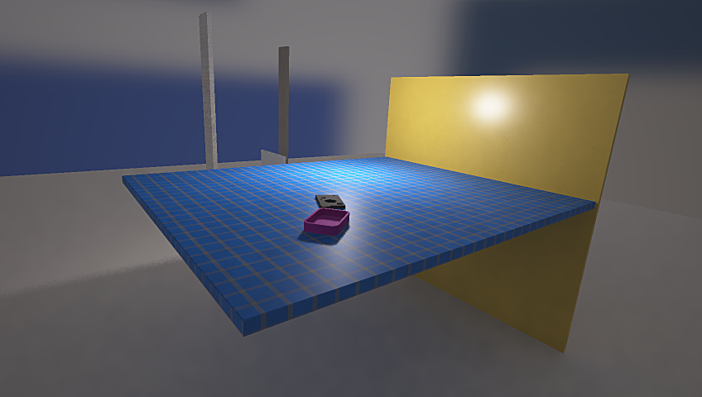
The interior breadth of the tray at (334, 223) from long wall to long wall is 8.3 centimetres.
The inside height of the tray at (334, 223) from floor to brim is 2.0 centimetres.
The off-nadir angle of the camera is 75°.
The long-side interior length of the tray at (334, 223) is 13.4 centimetres.
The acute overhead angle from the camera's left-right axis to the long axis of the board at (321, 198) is 77°.
